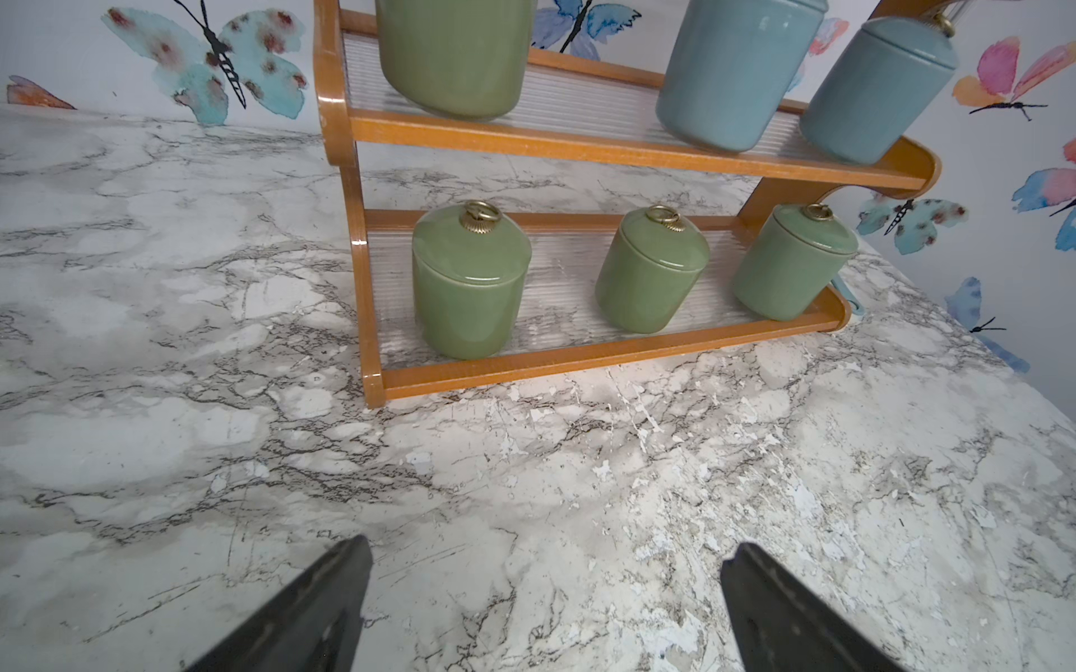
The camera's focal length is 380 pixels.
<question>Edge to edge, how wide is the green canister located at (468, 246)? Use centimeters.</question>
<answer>I'd estimate 6.8 centimeters.</answer>
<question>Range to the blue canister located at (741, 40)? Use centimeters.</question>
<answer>Roughly 20.4 centimeters from the viewpoint.</answer>
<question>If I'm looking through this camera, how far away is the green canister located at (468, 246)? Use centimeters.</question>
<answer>Its depth is about 21.8 centimeters.</answer>
